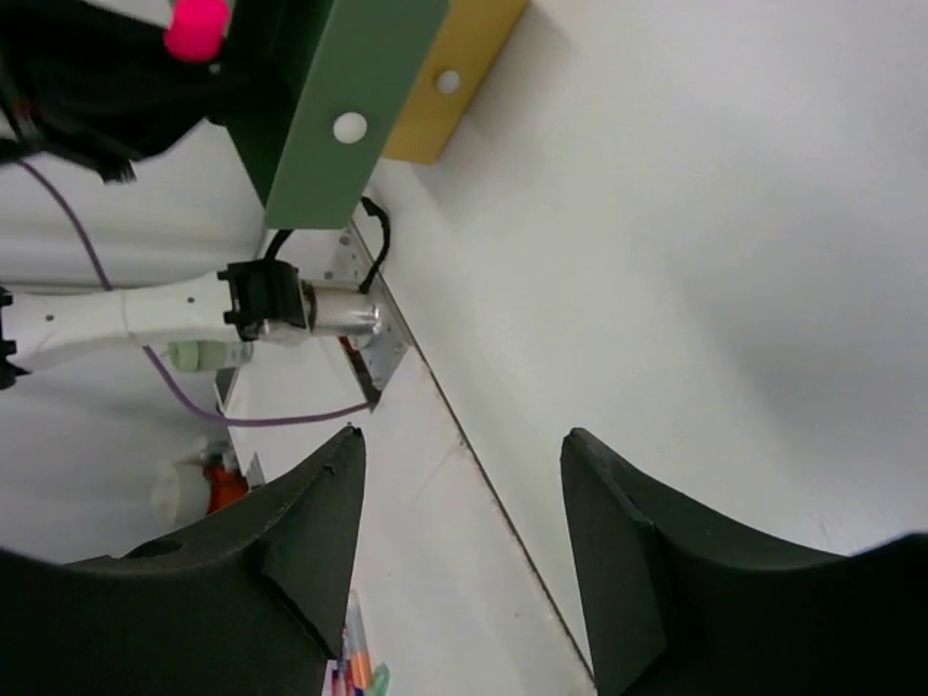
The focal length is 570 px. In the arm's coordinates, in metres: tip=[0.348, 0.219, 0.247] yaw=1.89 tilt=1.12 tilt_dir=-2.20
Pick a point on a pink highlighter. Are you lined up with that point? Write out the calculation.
Pink highlighter: pixel (195, 32)
Spot straight below the gripper: (825, 381)
Offset right in the image ≈ -0.214 m
Offset up in the image ≈ 0.190 m
Image right, in the arm's axes = (cos(yaw), sin(yaw)) = (cos(1.89), sin(1.89)) = (-0.314, 0.949)
Image up, in the arm's axes = (-sin(yaw), cos(yaw)) = (-0.949, -0.314)
Move = offset right · image right + offset up · image up = -0.214 · (-0.314, 0.949) + 0.190 · (-0.949, -0.314) = (-0.113, -0.263) m
Goal = tip + move = (0.348, 0.219) + (-0.113, -0.263) = (0.235, -0.044) m
Distance to move = √((-0.113)² + (-0.263)²) = 0.286 m
Lined up (within 0.02 m)? 0.286 ≥ 0.02, so no
